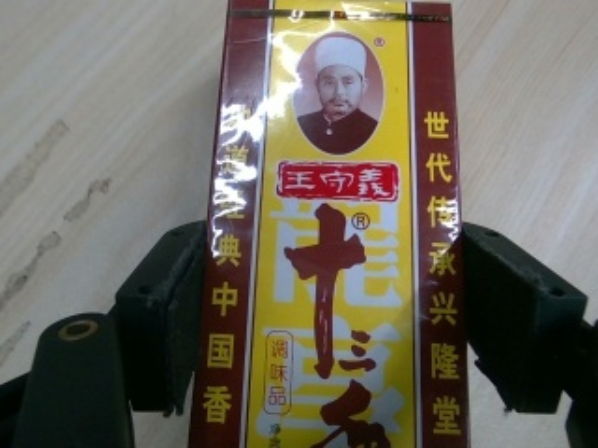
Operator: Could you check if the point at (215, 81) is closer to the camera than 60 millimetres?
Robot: no
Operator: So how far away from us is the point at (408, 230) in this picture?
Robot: 82 millimetres
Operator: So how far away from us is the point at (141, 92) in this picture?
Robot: 141 millimetres
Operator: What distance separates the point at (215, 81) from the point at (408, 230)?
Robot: 93 millimetres
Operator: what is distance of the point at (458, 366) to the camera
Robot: 76 millimetres
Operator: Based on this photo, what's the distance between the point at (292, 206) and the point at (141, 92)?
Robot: 90 millimetres
